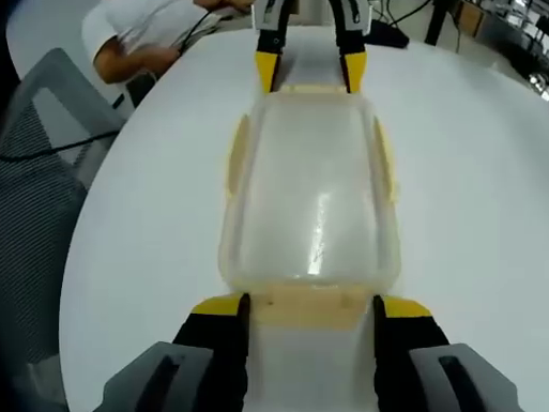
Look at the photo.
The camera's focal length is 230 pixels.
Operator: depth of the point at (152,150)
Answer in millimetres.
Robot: 199 mm
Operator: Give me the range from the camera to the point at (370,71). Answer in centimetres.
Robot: 22.0 cm
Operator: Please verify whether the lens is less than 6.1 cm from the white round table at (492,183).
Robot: nope
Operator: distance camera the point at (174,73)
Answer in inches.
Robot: 10.8 in
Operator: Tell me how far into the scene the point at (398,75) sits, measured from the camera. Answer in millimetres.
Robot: 214 mm
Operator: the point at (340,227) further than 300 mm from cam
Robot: nope
